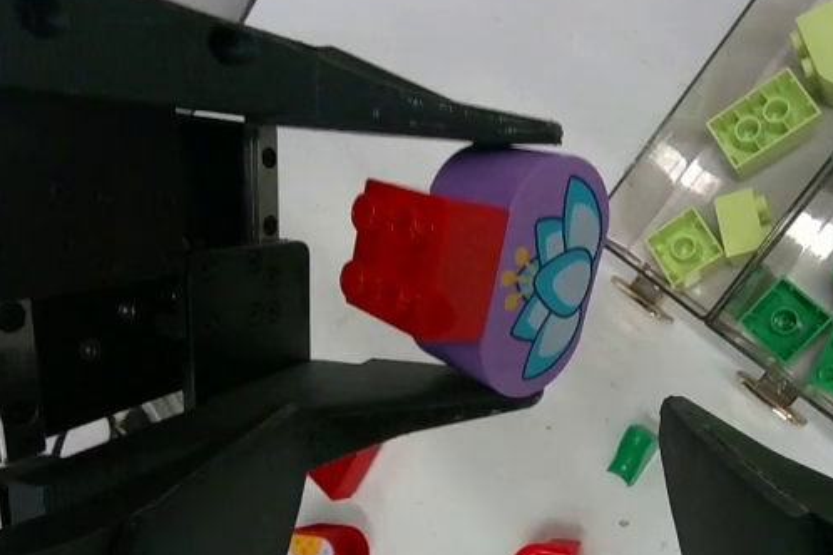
Turning the camera which way, left or right, would succeed in moving the green lego @ <768, 122> toward the centre of the frame? Answer: right
Turning the photo 90 degrees so its left edge becomes the bottom, would the green lego @ <768, 122> be below or above the gripper? Answer: above
